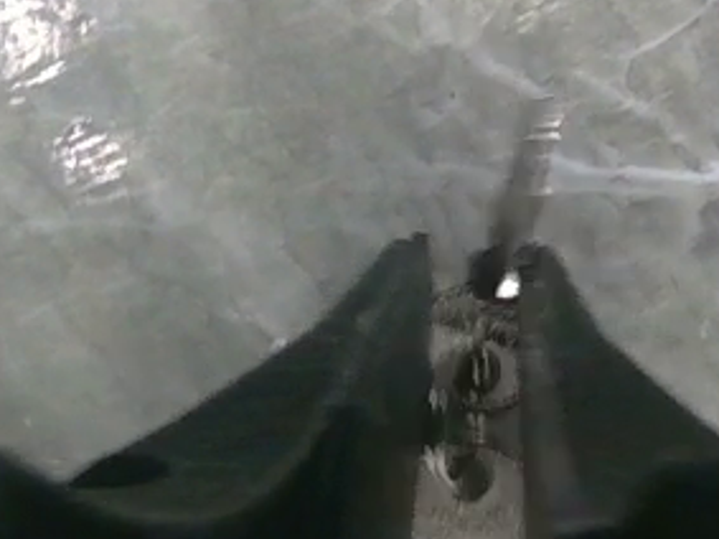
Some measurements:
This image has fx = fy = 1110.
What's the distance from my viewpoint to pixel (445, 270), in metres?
Maybe 0.155 m.
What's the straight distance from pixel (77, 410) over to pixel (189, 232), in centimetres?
About 2.9 cm apart.
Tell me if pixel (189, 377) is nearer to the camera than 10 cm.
no
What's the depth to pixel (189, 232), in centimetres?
The depth is 15.7 cm.
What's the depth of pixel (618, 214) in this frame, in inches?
About 6.0 in.
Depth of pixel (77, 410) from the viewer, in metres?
About 0.163 m from the camera.
